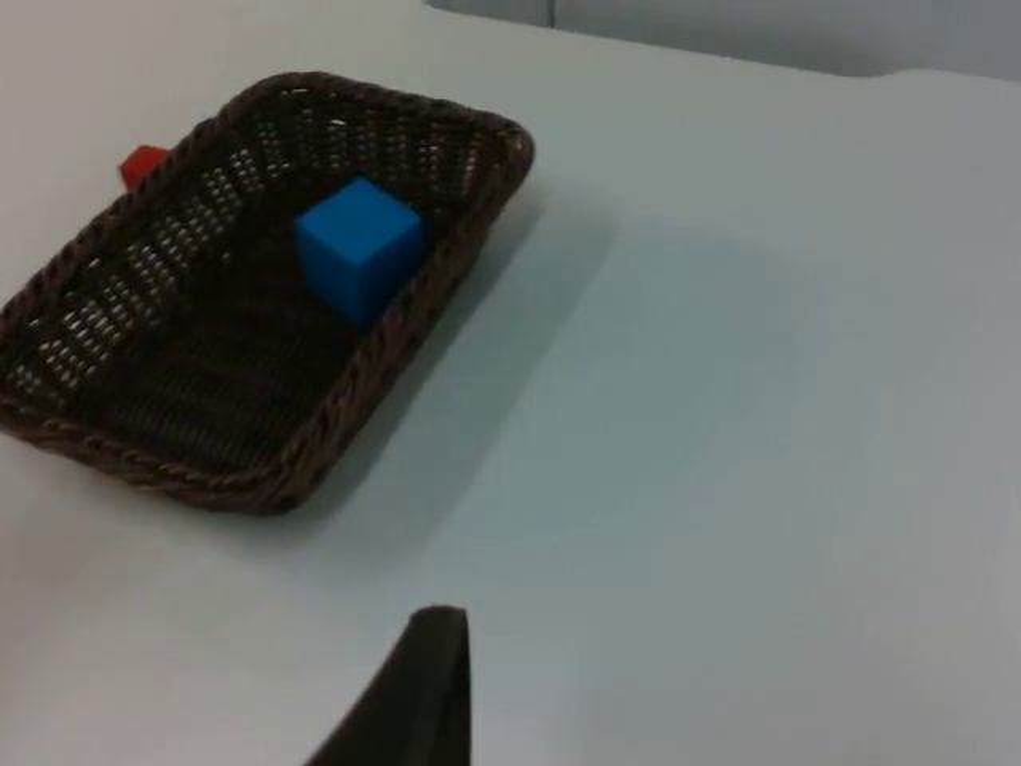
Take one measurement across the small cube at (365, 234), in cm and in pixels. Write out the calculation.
Physical size ≈ 7.1 cm
Endpoints: (316, 295), (394, 200)
Size in pixels = √((394 - 316)² + (295 - 200)²) = 123 px
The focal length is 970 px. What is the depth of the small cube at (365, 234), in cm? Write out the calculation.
Distance from the camera = focal length × physical size / size in pixels = 970 × 7.1 / 123 = 56.0 cm
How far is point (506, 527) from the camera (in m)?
0.462
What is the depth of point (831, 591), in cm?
43.0
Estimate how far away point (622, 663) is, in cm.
41.4
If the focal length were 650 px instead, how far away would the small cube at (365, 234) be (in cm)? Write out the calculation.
Distance from the camera = focal length × physical size / size in pixels = 650 × 7.1 / 123 = 37.5 cm
